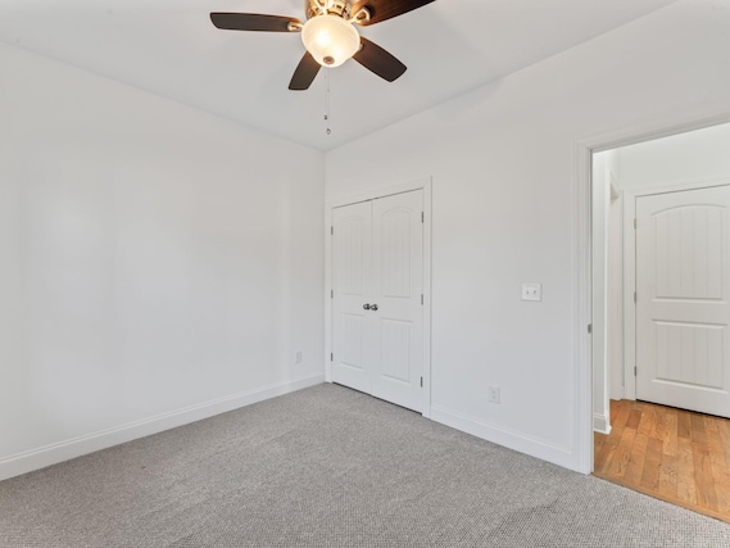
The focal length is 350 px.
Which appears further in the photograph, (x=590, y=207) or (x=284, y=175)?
(x=284, y=175)

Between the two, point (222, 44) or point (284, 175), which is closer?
point (222, 44)

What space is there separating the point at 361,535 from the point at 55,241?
2.57m

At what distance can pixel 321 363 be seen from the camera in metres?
3.92

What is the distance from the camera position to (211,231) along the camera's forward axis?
3.00 m

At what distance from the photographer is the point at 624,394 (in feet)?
11.7

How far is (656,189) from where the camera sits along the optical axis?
3426 mm

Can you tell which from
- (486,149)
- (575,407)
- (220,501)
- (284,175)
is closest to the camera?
(220,501)

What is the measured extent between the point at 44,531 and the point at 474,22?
3.45 m

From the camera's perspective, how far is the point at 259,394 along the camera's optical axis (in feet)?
10.9

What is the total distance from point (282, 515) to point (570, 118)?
2879 millimetres

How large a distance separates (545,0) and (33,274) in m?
3.39

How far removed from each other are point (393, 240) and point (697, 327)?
2.83m

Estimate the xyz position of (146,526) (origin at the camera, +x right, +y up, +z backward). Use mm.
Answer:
(-1081, -1248, -1654)

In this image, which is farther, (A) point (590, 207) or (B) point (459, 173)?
(B) point (459, 173)

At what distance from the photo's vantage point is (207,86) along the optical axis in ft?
8.46

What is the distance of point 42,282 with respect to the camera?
2156 millimetres

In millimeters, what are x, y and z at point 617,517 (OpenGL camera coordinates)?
(1279, -1241, -1825)

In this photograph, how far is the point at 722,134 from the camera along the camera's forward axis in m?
3.14

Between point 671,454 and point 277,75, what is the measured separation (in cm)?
381

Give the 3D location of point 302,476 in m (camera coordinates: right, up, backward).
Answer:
(-0.39, -1.25, -2.11)

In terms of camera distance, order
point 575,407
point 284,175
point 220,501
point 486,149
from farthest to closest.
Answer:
point 284,175 > point 486,149 > point 575,407 > point 220,501

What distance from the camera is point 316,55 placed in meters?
1.58
